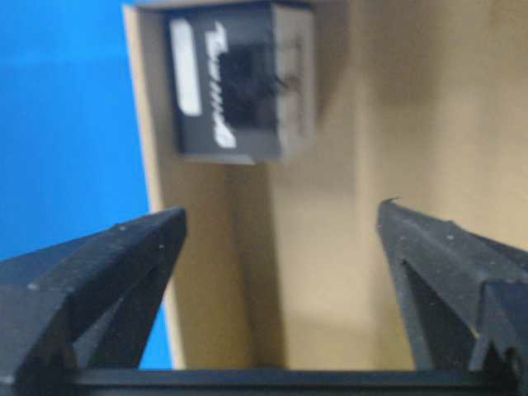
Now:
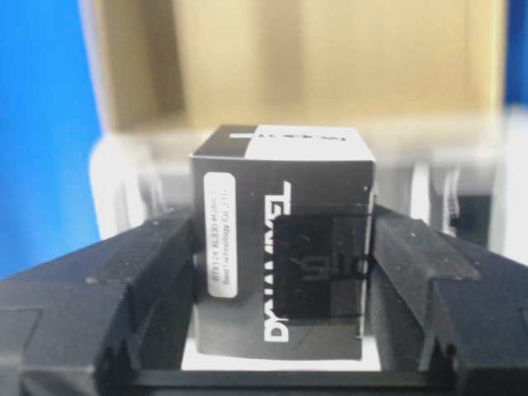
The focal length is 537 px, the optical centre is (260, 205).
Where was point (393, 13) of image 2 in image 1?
out of view
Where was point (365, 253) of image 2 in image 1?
moved
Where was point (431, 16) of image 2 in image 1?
out of view
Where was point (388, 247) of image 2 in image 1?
on the gripper
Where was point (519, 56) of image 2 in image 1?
out of view
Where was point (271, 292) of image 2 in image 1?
out of view
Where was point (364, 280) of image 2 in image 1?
moved
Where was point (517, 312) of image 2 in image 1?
on the gripper
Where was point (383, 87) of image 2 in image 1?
out of view
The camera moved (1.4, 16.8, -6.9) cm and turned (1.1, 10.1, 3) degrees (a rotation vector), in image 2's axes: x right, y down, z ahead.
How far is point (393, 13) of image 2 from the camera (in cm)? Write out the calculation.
In image 1: out of view, so can't triangulate
Depth by eye ≈ 33.0 cm
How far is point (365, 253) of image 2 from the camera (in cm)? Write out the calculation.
In image 1: it moved, so can't triangulate
Depth by eye ≈ 13.5 cm
